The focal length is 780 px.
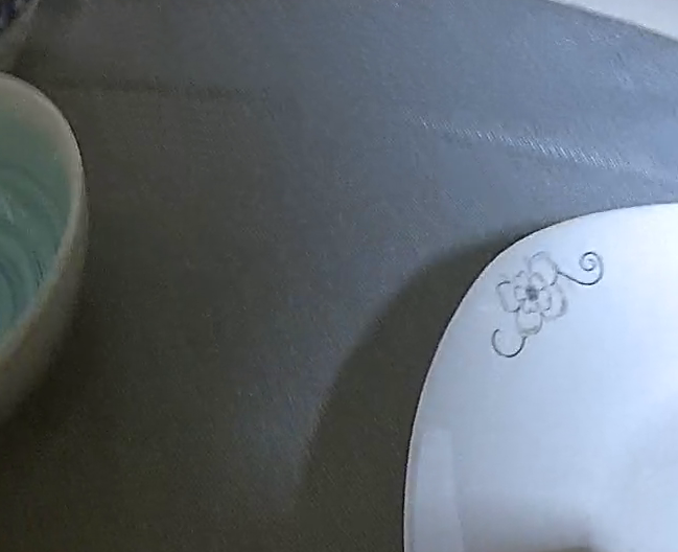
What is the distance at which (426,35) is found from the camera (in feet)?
1.050

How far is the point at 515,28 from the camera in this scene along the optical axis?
1.083 feet

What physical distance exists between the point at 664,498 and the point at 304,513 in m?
0.093

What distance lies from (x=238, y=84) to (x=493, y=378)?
0.182 meters

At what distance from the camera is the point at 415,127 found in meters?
0.285

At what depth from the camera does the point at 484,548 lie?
0.134 m

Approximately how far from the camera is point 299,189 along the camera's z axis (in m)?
0.262

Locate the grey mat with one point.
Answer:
(347, 134)

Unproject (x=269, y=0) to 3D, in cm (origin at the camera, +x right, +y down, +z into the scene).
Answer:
(-3.5, -12.1, 32.7)

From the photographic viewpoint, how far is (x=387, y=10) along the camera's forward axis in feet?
1.075

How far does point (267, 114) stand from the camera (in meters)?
0.283

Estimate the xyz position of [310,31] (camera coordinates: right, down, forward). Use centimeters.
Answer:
(-1.5, -10.2, 31.5)

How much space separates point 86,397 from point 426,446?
0.373 ft

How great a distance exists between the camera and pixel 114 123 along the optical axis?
0.277 m
